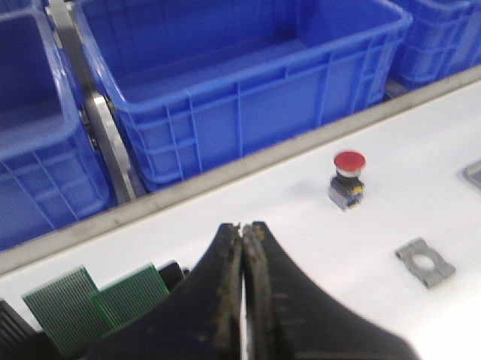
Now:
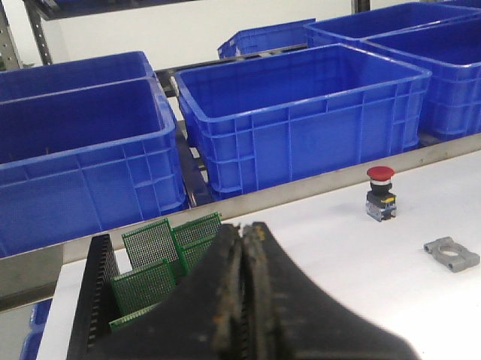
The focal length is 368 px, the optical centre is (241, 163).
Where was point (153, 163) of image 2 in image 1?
[55, 168]
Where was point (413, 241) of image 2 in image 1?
[382, 240]
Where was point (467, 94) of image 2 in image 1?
[443, 36]
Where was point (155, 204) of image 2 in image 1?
[69, 211]
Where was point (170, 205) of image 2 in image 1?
[89, 206]
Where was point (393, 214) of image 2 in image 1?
[358, 200]
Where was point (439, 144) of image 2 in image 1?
[405, 95]
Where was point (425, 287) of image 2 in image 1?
[400, 316]
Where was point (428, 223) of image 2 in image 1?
[397, 214]
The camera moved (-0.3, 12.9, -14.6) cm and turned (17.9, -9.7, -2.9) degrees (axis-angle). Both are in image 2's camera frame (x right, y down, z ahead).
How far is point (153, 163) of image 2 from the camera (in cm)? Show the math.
In image 1: (55, 168)
Lens distortion: small
With the camera's turn undone = (55, 168) rotated by (-17.9, 9.7, 2.9) degrees = (118, 275)
Shift in y = 275 - 163 = 112 px
Pixels from centre = 275 - 163 = 112 px
Depth = (focal length * move down - pixels from centre * move ahead) / shift = (368 * 12.9 - 112 * (-14.6)) / 112 = (4747.2 - (-1635.2)) / 112 = 6382.4 / 112 = 57.0 cm
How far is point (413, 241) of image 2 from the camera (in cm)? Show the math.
In image 1: (382, 240)
Lens distortion: small
With the camera's turn undone = (382, 240) rotated by (-17.9, 9.7, 2.9) degrees = (478, 399)
Shift in y = 399 - 241 = 158 px
Pixels from centre = 399 - 163 = 236 px
Depth = (focal length * move down - pixels from centre * move ahead) / shift = (368 * 12.9 - 236 * (-14.6)) / 158 = (4747.2 - (-3445.6)) / 158 = 8192.8 / 158 = 51.9 cm
